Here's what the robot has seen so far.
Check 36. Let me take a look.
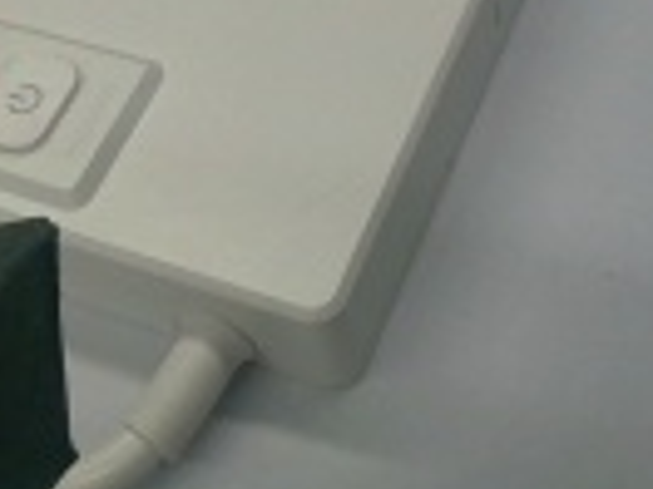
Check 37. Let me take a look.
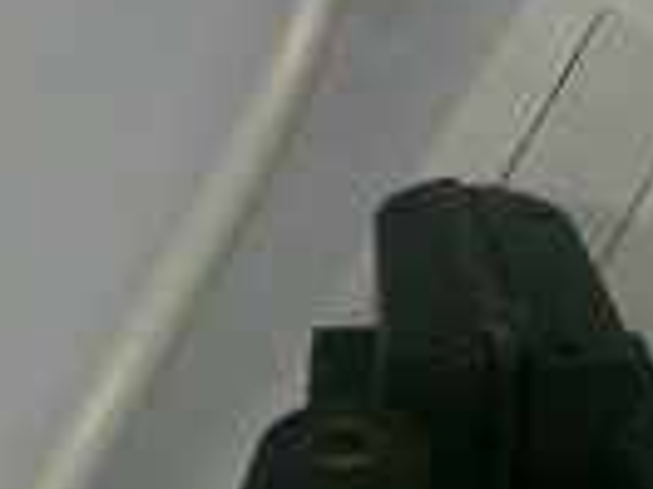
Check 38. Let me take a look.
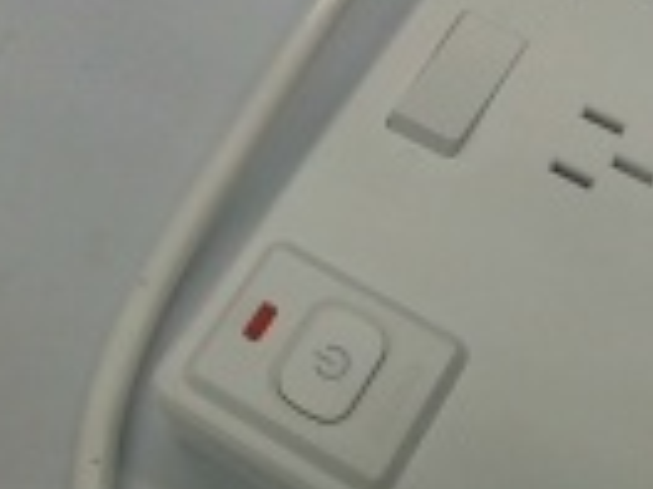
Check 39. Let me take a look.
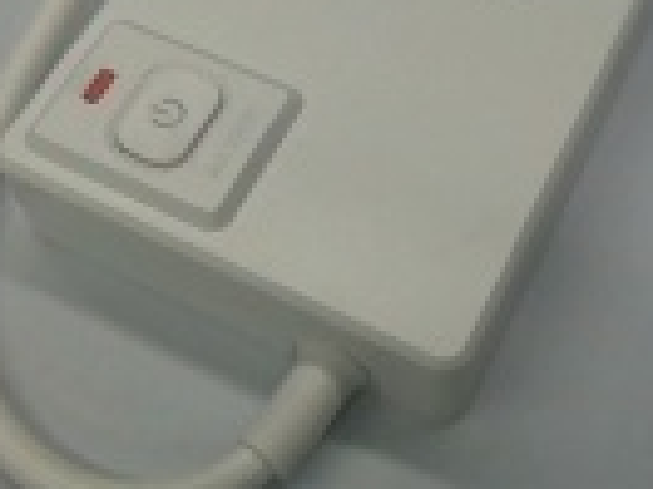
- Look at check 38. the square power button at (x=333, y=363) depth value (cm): 17
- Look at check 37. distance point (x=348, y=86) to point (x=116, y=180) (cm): 3
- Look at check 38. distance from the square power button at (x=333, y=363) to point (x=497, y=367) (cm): 3
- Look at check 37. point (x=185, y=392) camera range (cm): 14
